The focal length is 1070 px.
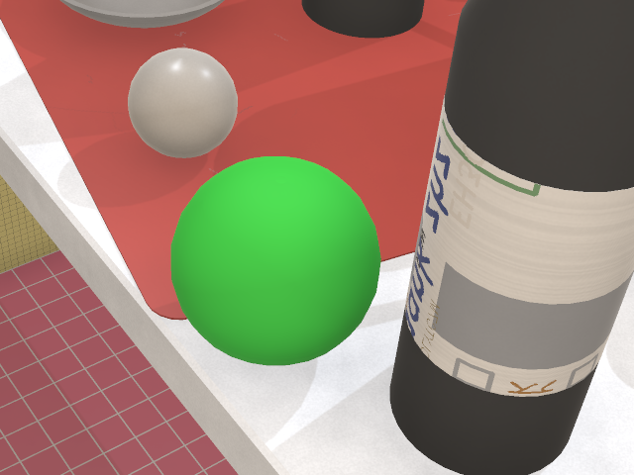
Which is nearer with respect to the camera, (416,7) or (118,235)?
(118,235)

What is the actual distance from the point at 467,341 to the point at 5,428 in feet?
3.140

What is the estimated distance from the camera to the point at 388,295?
38.3 centimetres

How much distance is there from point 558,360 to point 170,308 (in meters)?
0.139

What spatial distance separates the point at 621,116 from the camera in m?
0.236

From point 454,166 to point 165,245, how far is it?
15.4 cm

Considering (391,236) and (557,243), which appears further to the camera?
(391,236)

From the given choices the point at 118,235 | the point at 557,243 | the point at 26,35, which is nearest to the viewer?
the point at 557,243

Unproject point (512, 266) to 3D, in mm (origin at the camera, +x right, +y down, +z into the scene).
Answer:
(49, 7, 270)

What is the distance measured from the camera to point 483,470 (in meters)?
0.325

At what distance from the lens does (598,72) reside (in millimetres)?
232

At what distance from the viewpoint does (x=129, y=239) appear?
0.393 meters

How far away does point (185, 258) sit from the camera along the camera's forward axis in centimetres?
32.2

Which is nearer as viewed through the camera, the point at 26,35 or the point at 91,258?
the point at 91,258

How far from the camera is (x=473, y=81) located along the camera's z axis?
250 millimetres

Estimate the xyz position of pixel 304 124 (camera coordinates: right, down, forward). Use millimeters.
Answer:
(-5, -48, 453)

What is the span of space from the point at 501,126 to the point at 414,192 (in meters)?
0.178

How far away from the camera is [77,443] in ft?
3.767

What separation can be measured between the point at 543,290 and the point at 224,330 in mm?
98

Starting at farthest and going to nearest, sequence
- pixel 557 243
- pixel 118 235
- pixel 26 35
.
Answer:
pixel 26 35
pixel 118 235
pixel 557 243

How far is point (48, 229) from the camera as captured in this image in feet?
1.409

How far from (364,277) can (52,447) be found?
0.895 m

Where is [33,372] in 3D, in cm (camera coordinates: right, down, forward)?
(-32.1, 15.3, 121.5)
